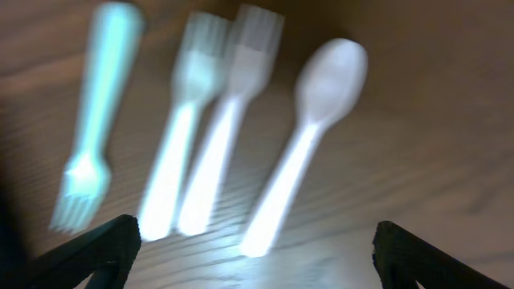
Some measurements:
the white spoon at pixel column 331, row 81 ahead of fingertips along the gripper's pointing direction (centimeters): 10.1
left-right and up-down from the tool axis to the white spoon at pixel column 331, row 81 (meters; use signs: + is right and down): 0.050, -0.037
